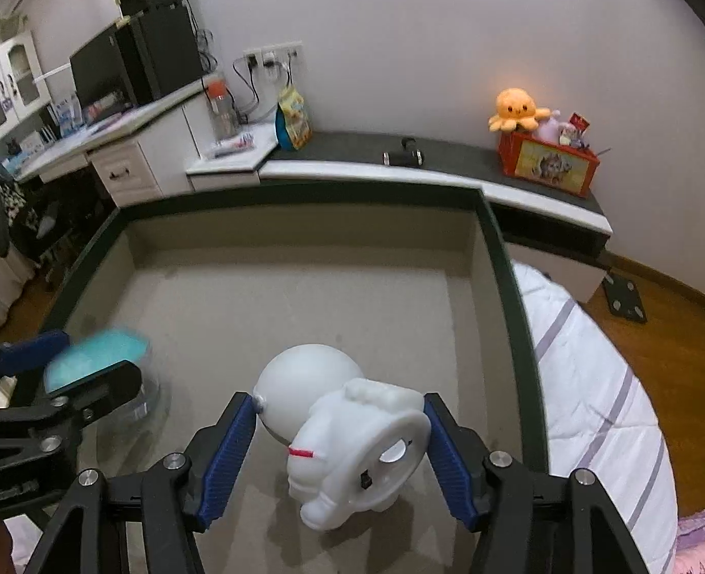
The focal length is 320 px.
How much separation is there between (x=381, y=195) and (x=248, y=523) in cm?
20.1

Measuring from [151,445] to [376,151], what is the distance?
1.05m

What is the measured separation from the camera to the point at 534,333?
0.564 ft

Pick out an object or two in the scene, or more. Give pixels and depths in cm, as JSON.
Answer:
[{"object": "low dark cabinet", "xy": [443, 158], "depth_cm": 96.6}, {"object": "orange toy box", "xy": [545, 166], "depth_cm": 82.7}, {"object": "tray", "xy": [504, 276], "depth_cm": 14.2}]

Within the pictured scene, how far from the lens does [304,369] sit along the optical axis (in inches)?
4.25

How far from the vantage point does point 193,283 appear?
0.698 ft

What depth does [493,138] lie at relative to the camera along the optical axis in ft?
3.31

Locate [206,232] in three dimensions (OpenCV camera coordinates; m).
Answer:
(-0.111, -0.044, 0.222)

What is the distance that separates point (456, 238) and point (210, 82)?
125.6cm

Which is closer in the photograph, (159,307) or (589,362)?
(589,362)

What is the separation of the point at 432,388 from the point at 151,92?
4.022 feet

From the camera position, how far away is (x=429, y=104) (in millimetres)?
989

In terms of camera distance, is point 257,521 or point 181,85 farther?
point 181,85

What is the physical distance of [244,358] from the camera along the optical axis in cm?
17.2

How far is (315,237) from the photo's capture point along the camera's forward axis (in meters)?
0.22

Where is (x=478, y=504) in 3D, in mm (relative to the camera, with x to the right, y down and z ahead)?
(32, 51, 58)

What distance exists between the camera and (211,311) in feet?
0.64

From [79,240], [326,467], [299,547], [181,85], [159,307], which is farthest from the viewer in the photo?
[79,240]
